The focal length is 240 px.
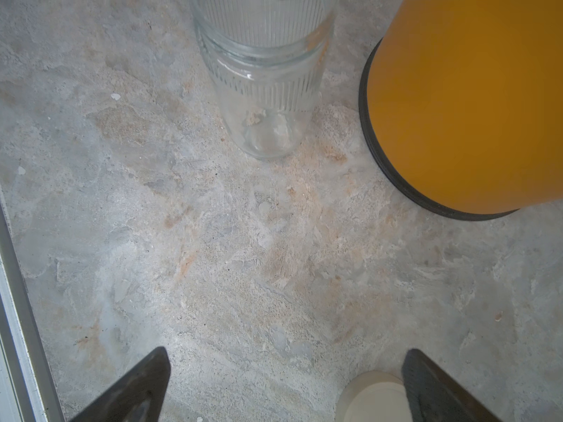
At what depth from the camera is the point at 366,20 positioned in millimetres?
299

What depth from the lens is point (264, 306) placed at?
22.7 centimetres

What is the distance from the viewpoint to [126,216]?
23.8cm

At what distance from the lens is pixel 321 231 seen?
24.5cm

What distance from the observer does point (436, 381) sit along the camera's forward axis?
0.233 feet

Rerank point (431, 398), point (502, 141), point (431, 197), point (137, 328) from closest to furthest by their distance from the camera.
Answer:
point (431, 398) < point (502, 141) < point (137, 328) < point (431, 197)

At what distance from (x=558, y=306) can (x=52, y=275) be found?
0.514 metres

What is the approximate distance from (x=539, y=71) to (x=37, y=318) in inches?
15.85

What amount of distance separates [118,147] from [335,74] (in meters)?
0.249

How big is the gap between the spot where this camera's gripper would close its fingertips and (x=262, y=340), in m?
0.143

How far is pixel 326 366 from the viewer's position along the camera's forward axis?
0.219 meters

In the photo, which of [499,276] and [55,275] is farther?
[499,276]

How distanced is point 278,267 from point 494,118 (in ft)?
0.649

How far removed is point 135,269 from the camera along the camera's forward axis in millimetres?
228

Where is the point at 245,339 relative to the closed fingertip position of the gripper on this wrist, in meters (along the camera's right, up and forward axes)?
(-0.037, -0.059, 0.128)

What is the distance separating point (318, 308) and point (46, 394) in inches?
9.82

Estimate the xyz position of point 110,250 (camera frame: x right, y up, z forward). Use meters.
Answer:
(-0.164, -0.036, 0.231)

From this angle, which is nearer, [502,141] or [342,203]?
[502,141]

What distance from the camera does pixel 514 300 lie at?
0.241 m

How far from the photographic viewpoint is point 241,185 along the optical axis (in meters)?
0.250

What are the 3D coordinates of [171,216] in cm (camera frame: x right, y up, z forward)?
(-10.9, -0.5, 24.0)

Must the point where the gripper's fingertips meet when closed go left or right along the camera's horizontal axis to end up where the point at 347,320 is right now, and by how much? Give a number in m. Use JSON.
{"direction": "right", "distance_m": 0.062}

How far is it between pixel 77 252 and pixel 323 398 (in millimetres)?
266

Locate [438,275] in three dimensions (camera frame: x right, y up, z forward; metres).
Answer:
(0.165, -0.063, 0.242)

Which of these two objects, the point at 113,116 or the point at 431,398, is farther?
the point at 113,116

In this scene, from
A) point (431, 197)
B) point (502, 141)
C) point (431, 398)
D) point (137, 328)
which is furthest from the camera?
point (431, 197)

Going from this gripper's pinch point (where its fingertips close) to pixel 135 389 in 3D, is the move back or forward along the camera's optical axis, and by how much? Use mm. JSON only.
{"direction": "back", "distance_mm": 22}
